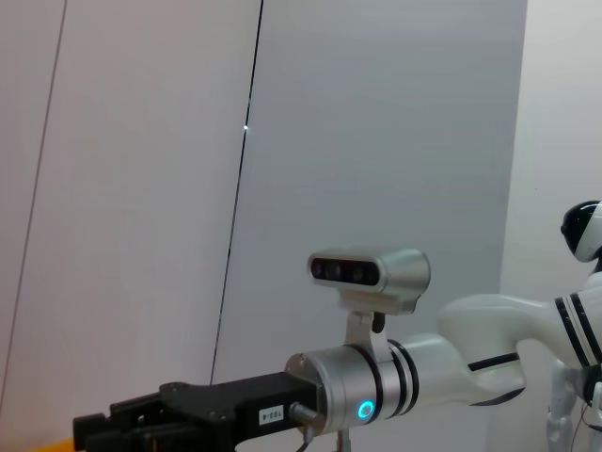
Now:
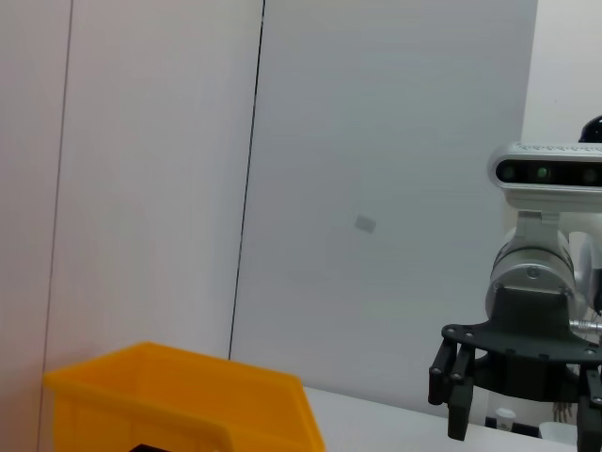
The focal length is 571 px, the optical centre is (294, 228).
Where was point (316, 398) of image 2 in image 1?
out of view
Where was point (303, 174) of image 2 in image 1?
[286, 249]
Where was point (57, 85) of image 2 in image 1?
[33, 148]
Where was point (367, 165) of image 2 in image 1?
[351, 241]
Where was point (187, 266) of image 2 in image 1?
[160, 343]
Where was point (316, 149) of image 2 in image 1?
[300, 224]
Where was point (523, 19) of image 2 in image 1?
[505, 104]
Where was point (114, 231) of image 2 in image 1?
[82, 302]
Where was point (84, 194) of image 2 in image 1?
[52, 262]
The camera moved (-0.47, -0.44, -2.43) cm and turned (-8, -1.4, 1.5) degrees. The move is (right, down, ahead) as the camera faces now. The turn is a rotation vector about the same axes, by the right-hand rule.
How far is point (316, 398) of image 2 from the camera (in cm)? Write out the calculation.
Same point in image 1: out of view, so can't triangulate
Depth: about 83.1 cm
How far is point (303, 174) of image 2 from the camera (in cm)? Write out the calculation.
Same point in image 1: (286, 249)
Lens distortion: small
With the camera's turn undone = (286, 249) rotated by (8, 1.4, -1.5) degrees = (299, 169)
Shift in y = 169 - 174 = -5 px, too small to triangulate
Depth: about 88.5 cm
